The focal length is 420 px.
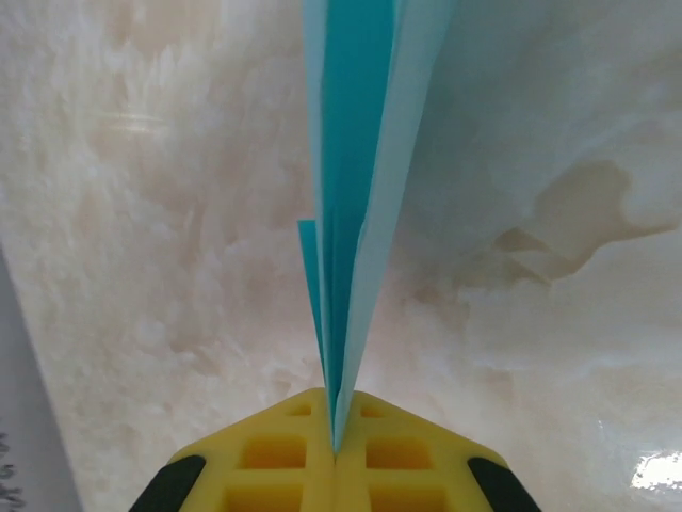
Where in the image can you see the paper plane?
[357, 160]

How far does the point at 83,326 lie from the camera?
1.178 ft

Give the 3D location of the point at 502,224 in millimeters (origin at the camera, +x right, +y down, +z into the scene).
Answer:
(54, -11, 135)

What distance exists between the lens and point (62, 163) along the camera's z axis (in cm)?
33.8

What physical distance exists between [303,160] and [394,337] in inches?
3.31

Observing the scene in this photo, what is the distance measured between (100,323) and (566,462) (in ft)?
1.092

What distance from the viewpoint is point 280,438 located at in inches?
2.80

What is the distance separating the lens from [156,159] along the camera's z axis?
0.252 metres

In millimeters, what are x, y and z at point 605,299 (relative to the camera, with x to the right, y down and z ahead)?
(79, 11, 120)

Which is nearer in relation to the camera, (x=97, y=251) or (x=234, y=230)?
(x=234, y=230)

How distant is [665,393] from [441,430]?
8.5cm

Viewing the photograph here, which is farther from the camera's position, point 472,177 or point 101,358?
point 101,358

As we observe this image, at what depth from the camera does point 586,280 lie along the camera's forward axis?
0.402 feet

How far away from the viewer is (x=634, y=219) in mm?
113

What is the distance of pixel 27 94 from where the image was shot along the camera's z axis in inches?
14.28

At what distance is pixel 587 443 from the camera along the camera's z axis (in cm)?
12.8

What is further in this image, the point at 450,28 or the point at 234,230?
the point at 234,230

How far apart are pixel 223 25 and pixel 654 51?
175 mm
